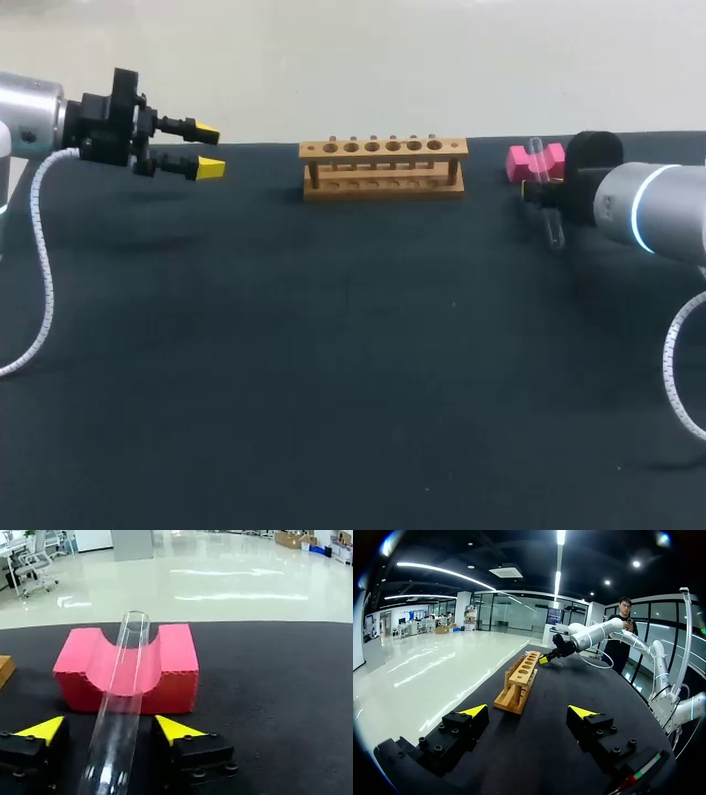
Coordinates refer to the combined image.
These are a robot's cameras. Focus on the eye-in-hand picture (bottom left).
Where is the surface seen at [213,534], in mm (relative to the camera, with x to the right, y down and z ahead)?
(1244, -3428, 5160)

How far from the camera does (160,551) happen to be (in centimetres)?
372.3

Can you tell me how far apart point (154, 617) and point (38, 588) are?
2.083 metres

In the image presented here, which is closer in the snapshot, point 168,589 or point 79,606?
point 79,606

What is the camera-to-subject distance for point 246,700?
14.3cm

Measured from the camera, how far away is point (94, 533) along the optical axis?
13.345ft

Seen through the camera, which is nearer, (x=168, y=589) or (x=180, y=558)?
(x=168, y=589)

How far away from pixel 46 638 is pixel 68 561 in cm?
463.7

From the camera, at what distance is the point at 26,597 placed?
2324mm

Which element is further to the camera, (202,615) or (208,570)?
(208,570)

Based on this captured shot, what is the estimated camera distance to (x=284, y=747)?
4.45 inches

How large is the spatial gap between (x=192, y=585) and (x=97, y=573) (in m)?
1.506

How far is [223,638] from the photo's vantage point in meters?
0.199

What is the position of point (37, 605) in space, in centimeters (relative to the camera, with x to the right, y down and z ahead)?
(-162.5, -67.0, 208.2)

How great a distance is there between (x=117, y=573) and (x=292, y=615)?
2.368 meters

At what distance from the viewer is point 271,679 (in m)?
0.157

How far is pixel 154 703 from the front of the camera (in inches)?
4.96
